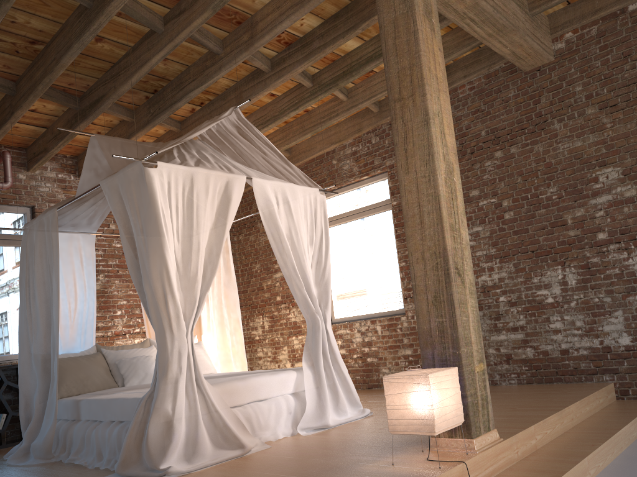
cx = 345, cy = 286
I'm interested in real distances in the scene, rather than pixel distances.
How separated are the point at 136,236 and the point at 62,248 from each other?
2.05 meters

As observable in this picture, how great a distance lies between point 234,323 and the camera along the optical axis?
6032mm

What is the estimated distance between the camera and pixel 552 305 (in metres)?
5.45

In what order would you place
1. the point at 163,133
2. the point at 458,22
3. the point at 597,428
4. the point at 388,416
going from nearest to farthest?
1. the point at 388,416
2. the point at 597,428
3. the point at 458,22
4. the point at 163,133

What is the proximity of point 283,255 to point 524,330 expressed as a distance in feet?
8.79

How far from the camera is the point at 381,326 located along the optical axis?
22.5 feet

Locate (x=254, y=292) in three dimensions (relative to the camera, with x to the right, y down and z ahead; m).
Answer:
(-1.40, 0.10, 8.43)

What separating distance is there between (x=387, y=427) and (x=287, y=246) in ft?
5.49

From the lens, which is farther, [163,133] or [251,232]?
[251,232]

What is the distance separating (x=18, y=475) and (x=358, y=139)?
16.8ft

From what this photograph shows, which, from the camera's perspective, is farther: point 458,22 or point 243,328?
point 243,328

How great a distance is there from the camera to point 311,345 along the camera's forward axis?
4.79 m

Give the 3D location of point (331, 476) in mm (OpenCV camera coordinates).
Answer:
(-75, 1038, 2980)

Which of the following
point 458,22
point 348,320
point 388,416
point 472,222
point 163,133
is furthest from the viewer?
point 348,320

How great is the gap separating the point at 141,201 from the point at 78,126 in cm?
248

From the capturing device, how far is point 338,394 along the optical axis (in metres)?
4.71

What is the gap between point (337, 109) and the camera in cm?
642

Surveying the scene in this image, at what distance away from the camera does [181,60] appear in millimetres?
5204

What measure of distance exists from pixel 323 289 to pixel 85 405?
2170 millimetres

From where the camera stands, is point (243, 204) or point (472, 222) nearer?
point (472, 222)

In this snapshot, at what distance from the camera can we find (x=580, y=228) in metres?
5.27

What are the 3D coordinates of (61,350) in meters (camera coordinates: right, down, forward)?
(-2.73, 0.62, 5.26)

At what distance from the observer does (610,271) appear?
510 cm
